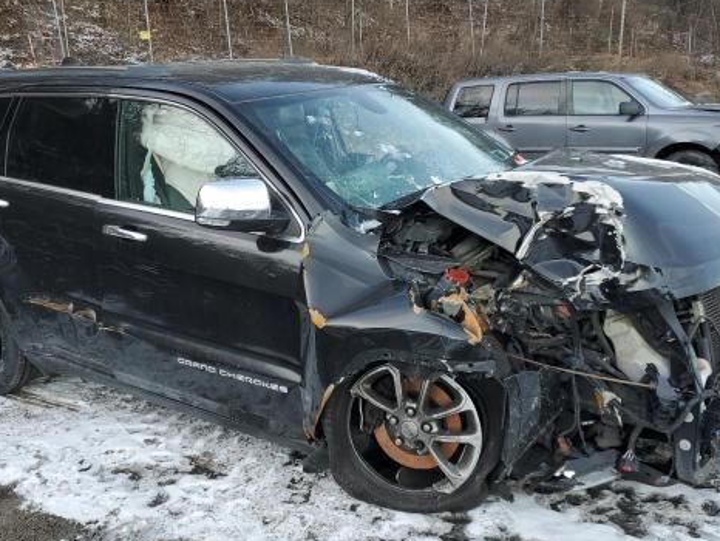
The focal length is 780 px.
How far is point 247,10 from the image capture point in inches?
1051

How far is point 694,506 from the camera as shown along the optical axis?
3.22 meters

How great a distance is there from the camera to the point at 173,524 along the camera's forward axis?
3.30m

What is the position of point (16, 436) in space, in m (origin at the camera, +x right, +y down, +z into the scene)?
(-1.82, 0.88, 4.15)

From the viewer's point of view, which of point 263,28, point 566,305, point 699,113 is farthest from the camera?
point 263,28

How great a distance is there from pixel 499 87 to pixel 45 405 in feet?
29.8

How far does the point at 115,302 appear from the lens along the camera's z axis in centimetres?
386

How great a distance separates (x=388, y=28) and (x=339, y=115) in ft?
76.5

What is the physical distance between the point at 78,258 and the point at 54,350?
61 centimetres

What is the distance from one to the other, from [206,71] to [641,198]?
2232 millimetres

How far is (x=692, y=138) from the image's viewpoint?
33.0 feet

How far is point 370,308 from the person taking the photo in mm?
3060

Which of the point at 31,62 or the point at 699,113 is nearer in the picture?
the point at 699,113

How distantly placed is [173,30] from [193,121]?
22577mm

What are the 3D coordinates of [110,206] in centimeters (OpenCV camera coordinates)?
(-121, -31, 381)

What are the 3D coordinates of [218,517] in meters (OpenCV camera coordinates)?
(-0.60, 1.05, 3.34)

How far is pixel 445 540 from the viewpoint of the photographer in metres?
3.09

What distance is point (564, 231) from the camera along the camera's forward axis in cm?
293

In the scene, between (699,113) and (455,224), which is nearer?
(455,224)

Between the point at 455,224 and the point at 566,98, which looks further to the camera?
the point at 566,98

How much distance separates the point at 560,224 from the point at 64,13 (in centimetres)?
2318

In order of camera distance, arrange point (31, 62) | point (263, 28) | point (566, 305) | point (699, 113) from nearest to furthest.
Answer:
point (566, 305) < point (699, 113) < point (31, 62) < point (263, 28)

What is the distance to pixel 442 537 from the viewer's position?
3.11m
